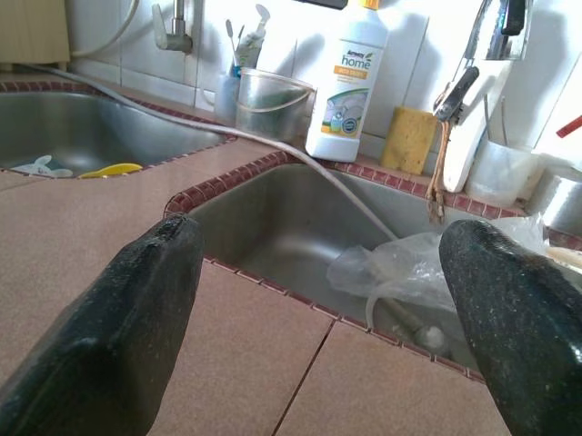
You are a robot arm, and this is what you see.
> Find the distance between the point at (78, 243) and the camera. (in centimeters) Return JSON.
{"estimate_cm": 25.5}
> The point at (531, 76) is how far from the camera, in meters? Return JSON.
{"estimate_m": 0.491}
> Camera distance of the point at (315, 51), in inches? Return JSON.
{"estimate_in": 23.5}
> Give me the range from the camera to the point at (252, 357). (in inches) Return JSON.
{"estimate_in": 7.6}
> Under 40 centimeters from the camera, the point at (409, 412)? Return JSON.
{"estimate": true}
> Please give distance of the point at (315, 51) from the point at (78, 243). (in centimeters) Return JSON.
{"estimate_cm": 48.3}
